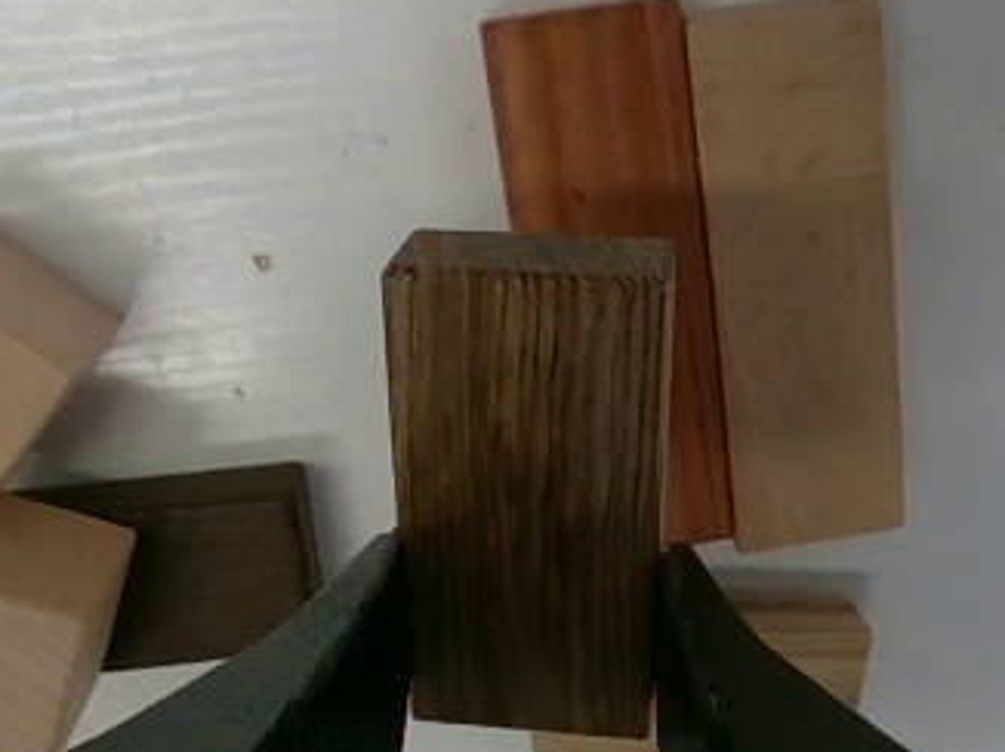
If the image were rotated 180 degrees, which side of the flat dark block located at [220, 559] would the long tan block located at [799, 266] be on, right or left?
Left

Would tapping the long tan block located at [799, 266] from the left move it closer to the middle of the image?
No

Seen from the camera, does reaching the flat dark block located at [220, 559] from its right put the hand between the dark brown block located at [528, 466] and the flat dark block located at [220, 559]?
Yes

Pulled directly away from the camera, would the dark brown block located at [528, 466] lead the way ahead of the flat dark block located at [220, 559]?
No

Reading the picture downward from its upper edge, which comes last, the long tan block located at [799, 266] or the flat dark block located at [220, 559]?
The flat dark block

